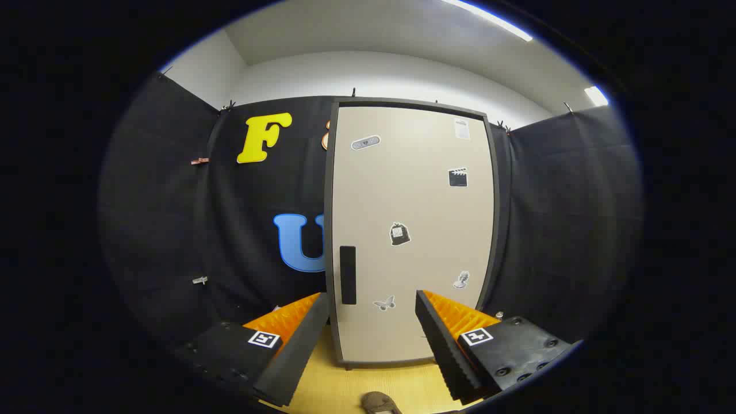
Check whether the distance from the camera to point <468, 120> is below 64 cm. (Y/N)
Y.

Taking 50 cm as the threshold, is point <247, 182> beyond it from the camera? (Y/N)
Y.

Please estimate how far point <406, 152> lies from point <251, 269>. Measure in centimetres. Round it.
Approx. 92 cm.

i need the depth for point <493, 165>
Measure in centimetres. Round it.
Approx. 36 cm.

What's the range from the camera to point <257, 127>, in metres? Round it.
Approx. 0.77 m.

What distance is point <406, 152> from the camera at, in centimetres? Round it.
Approx. 36 cm.

